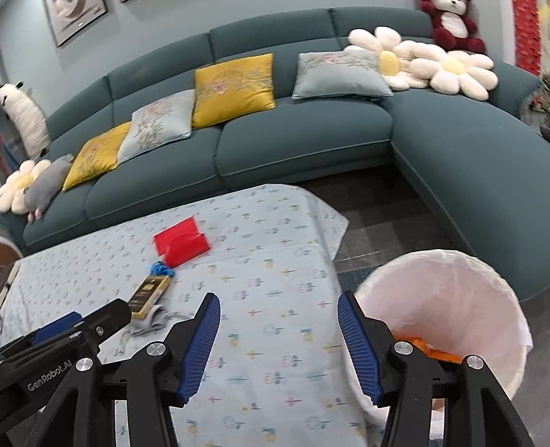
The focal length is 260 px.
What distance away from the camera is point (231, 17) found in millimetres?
1174

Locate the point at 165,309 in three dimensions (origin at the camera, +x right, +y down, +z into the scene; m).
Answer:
(-0.177, 0.136, 0.373)

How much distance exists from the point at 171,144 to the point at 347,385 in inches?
43.56

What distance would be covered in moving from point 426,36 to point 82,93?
2.264 metres

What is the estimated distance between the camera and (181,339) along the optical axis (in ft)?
0.286

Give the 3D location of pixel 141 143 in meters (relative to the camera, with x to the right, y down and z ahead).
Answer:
(-0.626, -0.381, 1.054)

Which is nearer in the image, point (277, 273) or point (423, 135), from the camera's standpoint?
point (277, 273)

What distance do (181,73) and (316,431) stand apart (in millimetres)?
1626

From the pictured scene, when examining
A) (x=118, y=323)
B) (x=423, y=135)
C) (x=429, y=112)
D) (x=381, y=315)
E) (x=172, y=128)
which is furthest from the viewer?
(x=172, y=128)

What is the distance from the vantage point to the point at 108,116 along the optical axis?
1287 mm

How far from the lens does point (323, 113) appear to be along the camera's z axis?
0.926 metres

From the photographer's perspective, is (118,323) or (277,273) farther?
(277,273)

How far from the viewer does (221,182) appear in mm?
972

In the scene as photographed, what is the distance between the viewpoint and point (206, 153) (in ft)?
3.140

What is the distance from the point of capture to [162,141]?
104.8 centimetres

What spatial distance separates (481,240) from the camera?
1.468 ft

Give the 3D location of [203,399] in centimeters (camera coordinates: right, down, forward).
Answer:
(-8.9, 21.5, 25.6)

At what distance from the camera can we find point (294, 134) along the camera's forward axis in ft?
2.971

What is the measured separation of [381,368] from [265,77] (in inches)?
50.09

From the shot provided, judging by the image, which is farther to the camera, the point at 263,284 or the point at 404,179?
the point at 404,179

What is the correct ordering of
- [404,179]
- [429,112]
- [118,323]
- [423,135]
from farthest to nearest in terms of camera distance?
[404,179] > [429,112] > [423,135] > [118,323]

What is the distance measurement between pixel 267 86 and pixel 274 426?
1223 mm

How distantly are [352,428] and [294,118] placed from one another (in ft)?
3.193
